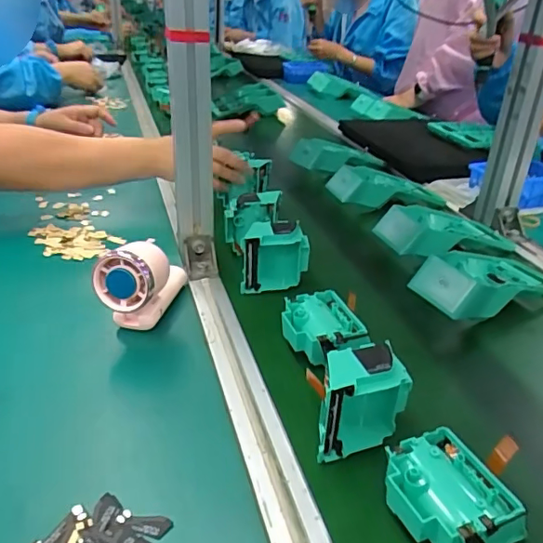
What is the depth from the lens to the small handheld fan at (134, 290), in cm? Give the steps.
Edge pixels: (100, 256), (162, 317)
Real size parallel to the image plane ≈ 8.7 cm
Apparent size = √((162 − 100)² + (317 − 256)²) = 87 px
Focal length ≈ 520 px
Depth = focal length × real size ÷ apparent size = 520 × 8.7 ÷ 87 = 52.0 cm
